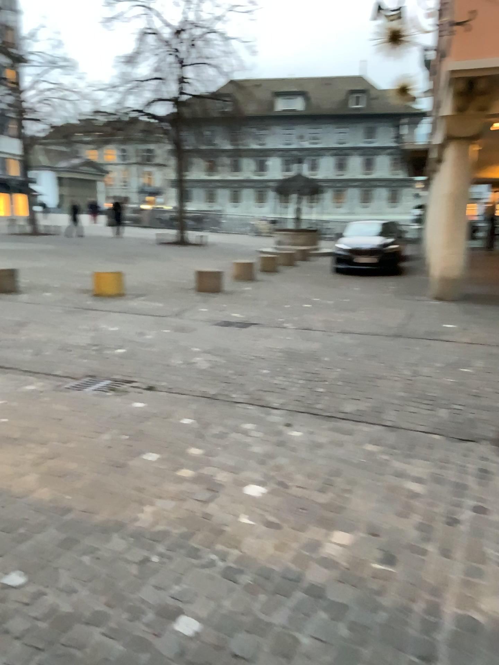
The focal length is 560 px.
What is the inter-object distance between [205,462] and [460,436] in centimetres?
167

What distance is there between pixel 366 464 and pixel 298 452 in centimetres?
40

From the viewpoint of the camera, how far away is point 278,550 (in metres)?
2.28

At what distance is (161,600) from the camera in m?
1.96

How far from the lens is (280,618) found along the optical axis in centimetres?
189

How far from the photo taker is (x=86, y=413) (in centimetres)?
390

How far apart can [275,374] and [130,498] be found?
2370mm

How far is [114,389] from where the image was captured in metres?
4.43

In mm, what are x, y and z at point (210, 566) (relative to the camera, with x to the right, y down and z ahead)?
(-147, 937, 2160)

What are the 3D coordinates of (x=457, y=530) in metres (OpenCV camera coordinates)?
(0.93, 0.91, 2.48)

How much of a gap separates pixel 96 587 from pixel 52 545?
1.20ft

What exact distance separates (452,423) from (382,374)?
110 centimetres

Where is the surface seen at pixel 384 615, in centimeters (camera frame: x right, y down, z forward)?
(47, 101, 192)

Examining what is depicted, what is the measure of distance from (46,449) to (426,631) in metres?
2.29

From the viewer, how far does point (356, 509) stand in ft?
8.65

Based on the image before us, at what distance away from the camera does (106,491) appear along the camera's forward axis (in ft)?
9.04

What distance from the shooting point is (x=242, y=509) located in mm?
2607

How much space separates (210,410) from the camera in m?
4.00
